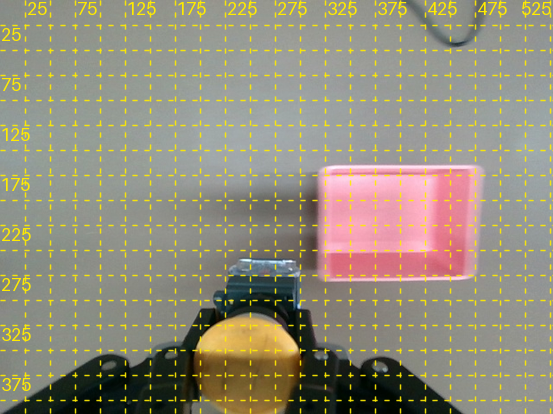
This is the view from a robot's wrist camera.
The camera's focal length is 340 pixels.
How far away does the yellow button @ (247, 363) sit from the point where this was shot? 11.4 cm
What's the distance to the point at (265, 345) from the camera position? 11.4 cm
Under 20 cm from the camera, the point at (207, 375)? Yes
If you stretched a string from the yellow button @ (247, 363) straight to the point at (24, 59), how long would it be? 40.9 cm
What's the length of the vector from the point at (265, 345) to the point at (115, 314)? 34.1 cm
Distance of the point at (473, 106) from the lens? 36.6 cm
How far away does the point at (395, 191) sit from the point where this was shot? 37.4 cm
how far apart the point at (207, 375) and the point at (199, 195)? 27.6 cm
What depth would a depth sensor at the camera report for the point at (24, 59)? 35.1 cm
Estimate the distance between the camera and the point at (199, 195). 37.3 cm
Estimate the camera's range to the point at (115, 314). 38.8 cm
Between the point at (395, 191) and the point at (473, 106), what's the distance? 12.6 cm
